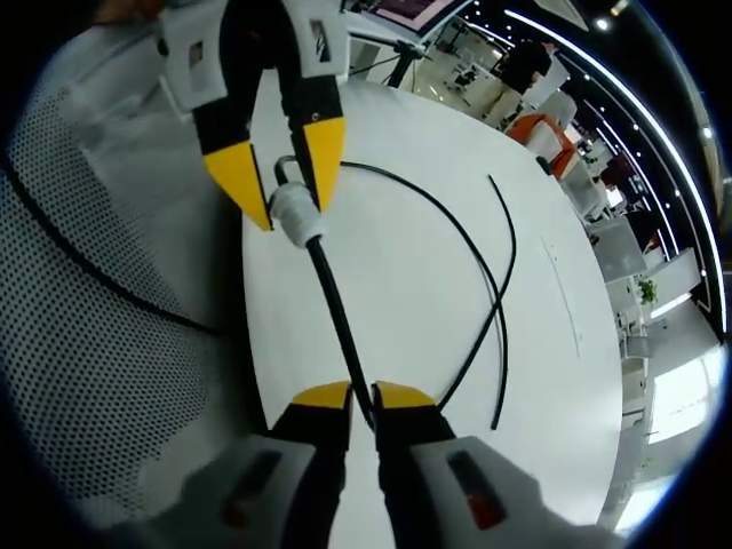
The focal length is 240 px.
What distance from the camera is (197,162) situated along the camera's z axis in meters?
0.209

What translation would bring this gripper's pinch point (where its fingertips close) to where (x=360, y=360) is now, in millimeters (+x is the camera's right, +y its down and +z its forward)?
(-9, 10, 74)

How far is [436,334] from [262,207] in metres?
0.203

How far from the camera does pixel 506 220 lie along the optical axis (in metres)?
0.385

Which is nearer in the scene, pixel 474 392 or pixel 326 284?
pixel 326 284

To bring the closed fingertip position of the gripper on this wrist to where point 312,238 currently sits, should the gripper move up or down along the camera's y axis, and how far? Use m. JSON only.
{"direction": "up", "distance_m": 0.079}

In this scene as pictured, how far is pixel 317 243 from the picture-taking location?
0.104 meters

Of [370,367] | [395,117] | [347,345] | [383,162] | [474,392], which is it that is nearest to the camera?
[347,345]

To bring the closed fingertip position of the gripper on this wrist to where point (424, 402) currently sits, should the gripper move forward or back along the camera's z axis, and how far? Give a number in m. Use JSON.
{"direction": "back", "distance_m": 0.039}

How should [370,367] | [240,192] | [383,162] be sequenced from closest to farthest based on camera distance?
1. [240,192]
2. [370,367]
3. [383,162]

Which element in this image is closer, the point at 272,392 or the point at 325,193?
the point at 325,193

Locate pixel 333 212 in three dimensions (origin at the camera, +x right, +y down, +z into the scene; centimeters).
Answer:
(-3.5, -7.0, 24.9)

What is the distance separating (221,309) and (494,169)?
58.0cm

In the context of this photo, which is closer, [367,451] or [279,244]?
[367,451]

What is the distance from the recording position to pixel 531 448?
221mm

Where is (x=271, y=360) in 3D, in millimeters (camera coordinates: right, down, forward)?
(-75, 66, 173)

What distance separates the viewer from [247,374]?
167 millimetres

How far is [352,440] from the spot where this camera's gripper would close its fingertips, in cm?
8.8

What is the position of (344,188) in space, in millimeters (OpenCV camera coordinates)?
(-25, -105, 269)

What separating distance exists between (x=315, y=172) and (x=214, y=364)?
158 millimetres

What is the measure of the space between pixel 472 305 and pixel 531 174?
2.098 feet

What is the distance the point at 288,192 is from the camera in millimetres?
101

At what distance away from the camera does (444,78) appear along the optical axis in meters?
2.941

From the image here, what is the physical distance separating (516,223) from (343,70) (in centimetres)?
44.0

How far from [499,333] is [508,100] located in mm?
2727

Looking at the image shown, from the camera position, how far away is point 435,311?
9.73 inches

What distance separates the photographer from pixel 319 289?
0.211m
